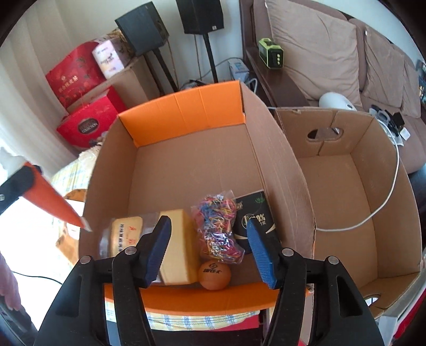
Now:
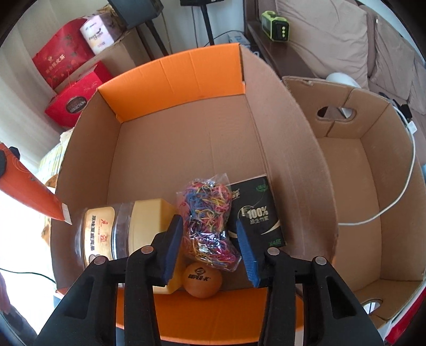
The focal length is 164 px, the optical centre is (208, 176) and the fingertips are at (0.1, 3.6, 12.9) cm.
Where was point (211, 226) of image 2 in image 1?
[221, 229]
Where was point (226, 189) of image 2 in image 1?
[232, 202]
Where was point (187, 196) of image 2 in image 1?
[201, 208]
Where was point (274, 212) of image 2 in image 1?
[270, 218]
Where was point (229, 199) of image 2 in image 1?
[234, 209]
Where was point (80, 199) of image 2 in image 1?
[106, 210]
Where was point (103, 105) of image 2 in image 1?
[123, 131]
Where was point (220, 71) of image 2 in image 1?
[224, 105]
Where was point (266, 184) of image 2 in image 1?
[263, 197]
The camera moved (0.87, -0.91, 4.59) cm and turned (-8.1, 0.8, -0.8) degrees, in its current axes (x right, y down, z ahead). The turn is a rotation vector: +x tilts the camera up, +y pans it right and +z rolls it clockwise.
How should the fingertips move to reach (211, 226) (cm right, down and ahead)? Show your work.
Match in image 1: (221, 229)
Lens distortion: small
Corrected for the turn = (221, 229) rotated by (8.1, -0.8, 0.8) degrees = (218, 204)
Parallax in y = 204 - 226 = -22 px
Pixels from centre = 204 - 176 = 28 px
Depth = (focal length * move down - pixels from centre * move ahead) / parallax = (164 * (-0.91) - 28 * 4.59) / (-22) = (-149.24 - 128.52) / (-22) = -277.76 / (-22) = 12.6 cm
Right of the camera ≈ 0.2 cm
Down from the camera ≈ 4.0 cm
Offset = (right, down, depth) - fingertips = (0.2, 4.0, 12.6) - (0.1, 3.6, 12.9) = (0.1, 0.4, -0.3) cm
Would the fingertips close on that exact spot? yes
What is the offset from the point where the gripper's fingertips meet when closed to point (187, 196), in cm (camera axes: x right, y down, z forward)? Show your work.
Match in image 1: (201, 208)
Lens distortion: too large to triangulate
Depth by eye ≈ 15.2 cm
Right of the camera = (x - centre x) * depth / focal length = (187 - 208) * 15.2 / 164 = -1.9 cm
Down from the camera = (y - centre y) * depth / focal length = (196 - 176) * 15.2 / 164 = 1.9 cm
Offset = (right, down, depth) - fingertips = (-1.9, 1.9, 15.2) - (0.1, 3.6, 12.9) = (-2.0, -1.7, 2.3) cm
Would the fingertips close on that exact spot? no
